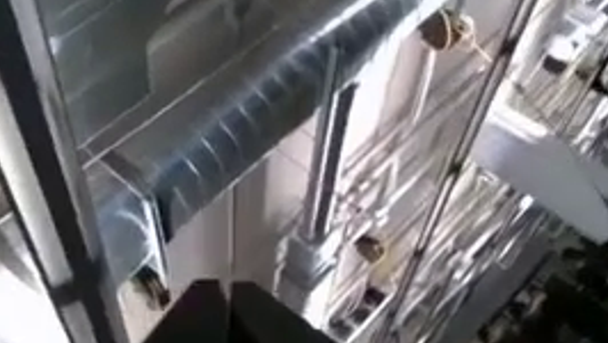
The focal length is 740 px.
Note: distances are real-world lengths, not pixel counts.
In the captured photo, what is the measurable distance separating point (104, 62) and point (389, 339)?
14.412 feet

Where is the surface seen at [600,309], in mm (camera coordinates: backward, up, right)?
(-5794, -1003, 2083)

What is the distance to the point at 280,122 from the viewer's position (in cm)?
320.0

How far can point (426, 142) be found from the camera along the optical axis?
5.13 meters

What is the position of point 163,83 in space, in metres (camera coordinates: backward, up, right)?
(-2.848, 0.343, -0.551)

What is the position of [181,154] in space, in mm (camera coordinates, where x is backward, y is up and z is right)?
(-2936, 69, -494)

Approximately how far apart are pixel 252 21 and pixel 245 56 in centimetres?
15.4

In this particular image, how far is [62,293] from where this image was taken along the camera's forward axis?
2.20 meters

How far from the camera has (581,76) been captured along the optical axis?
4786 millimetres

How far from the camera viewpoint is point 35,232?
1.96 meters

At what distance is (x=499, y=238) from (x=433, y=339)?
1.08m

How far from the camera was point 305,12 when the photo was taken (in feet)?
10.47

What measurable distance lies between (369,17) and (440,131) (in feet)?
6.69

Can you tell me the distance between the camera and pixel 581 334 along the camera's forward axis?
5.84m

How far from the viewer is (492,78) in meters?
4.90

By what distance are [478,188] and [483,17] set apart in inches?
53.16

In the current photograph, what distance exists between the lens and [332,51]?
126.59 inches
